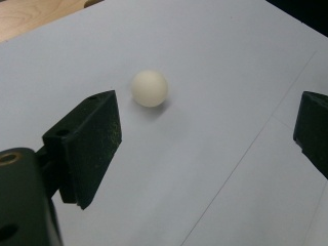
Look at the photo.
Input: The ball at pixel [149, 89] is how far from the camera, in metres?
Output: About 0.228 metres from the camera.
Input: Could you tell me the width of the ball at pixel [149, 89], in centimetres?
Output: roughly 3.7 centimetres
